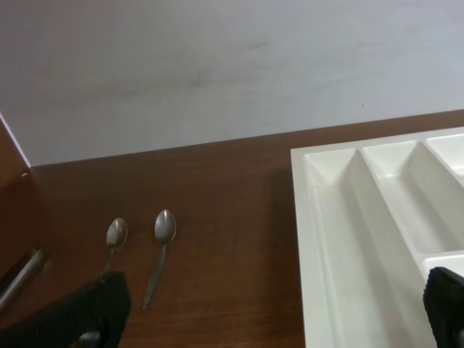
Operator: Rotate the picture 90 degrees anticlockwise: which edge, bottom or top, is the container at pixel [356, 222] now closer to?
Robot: Top
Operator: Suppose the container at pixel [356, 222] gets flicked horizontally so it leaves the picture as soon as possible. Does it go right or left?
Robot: Right
